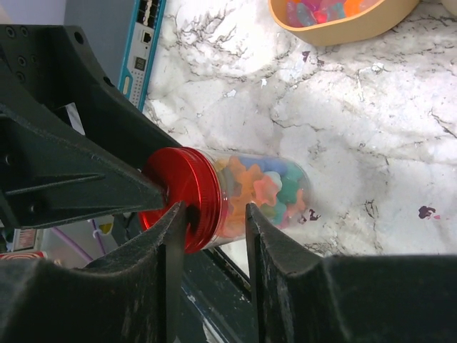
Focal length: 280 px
Depth-wise, along the approach, the red lid at (x=181, y=171) lies in front of the fingers by 1.9 cm.
I need to move sideways to line up with the red lid at (x=181, y=171), and the move is 2.1 cm left.
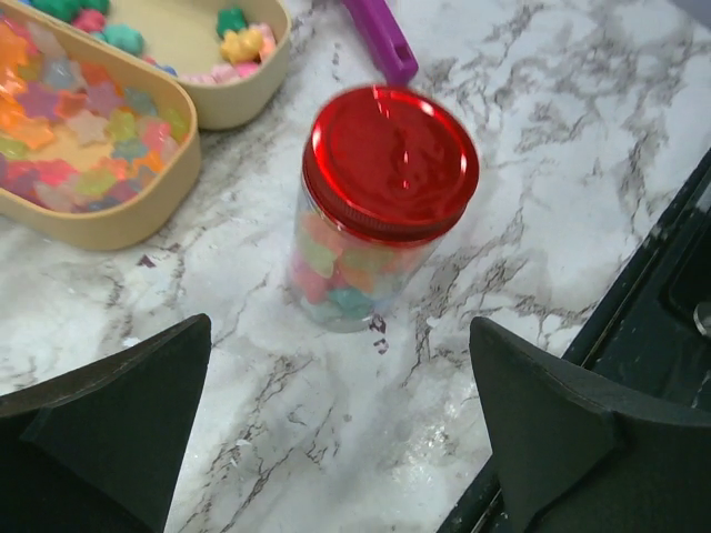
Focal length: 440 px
Depth-wise, along the approach, the shiny red round lid at (x=391, y=163) lies in front of the fingers by 4.4 cm.
I need to move sideways to line up with the shiny red round lid at (x=391, y=163), and the move is 1.8 cm right.
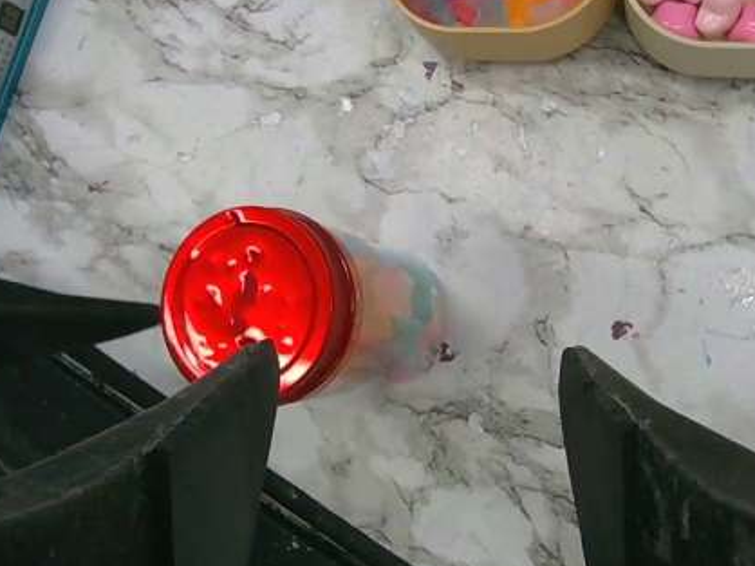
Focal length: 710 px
Depth-wise, along the approach, the red lid at (x=259, y=275) lies in front of the fingers by 5.9 cm.
I need to move sideways to line up with the red lid at (x=259, y=275), and the move is 5.0 cm left.
